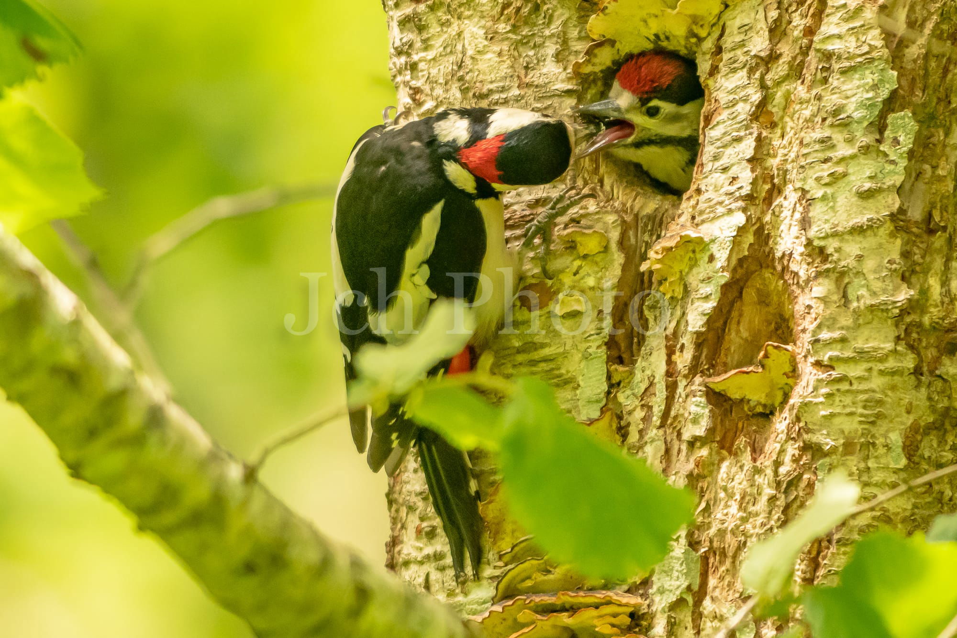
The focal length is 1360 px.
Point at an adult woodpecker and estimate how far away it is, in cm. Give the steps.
Position in the image: (431, 257)
Opposite edges: (454, 108), (454, 567)
Size in the image = 567 - 108 = 459 px
Real size ≈ 18.6 cm
Depth = focal length × real size / size in the image = 1360 × 18.6 / 459 = 55.1 cm
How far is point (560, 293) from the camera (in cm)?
52.5
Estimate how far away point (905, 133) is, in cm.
44.8
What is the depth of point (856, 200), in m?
0.45
